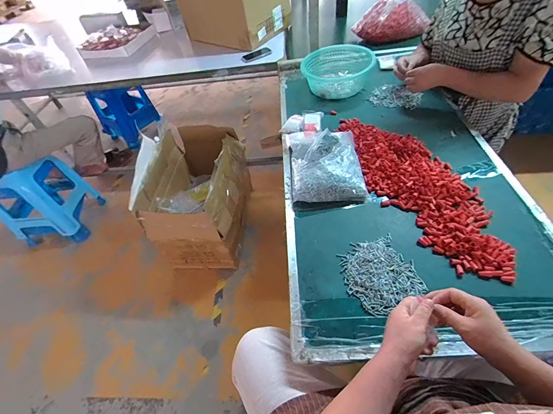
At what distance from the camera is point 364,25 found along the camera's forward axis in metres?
1.336

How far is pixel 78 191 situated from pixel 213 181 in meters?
1.109

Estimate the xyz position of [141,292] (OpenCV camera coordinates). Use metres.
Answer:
(-0.965, 0.617, 2.007)

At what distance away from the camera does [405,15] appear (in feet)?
3.968

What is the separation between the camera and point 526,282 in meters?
0.575

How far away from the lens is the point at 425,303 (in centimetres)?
46.2

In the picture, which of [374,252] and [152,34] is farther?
[152,34]

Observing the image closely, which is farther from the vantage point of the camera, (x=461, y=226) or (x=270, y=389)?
(x=461, y=226)

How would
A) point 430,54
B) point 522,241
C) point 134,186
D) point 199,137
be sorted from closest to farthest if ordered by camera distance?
point 522,241 < point 430,54 < point 134,186 < point 199,137

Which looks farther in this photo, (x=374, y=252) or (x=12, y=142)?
(x=12, y=142)

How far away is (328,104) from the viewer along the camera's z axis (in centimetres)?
109.3

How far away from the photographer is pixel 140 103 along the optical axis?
229.8 centimetres

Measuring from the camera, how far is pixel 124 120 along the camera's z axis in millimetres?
2260

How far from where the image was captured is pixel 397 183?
2.489 feet

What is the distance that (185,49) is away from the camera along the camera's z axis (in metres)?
1.914

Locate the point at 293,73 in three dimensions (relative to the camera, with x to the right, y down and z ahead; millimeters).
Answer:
(74, -597, 1251)

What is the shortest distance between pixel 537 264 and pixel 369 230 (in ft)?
1.143

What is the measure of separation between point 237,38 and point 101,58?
0.897 m

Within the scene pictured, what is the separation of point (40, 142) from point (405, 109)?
1788 millimetres

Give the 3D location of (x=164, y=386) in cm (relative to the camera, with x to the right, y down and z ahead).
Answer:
(-48.8, 77.9, 121.7)

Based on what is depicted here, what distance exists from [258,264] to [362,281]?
0.897m

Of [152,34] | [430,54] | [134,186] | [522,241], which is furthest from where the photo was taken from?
[152,34]

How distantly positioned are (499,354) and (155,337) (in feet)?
4.392
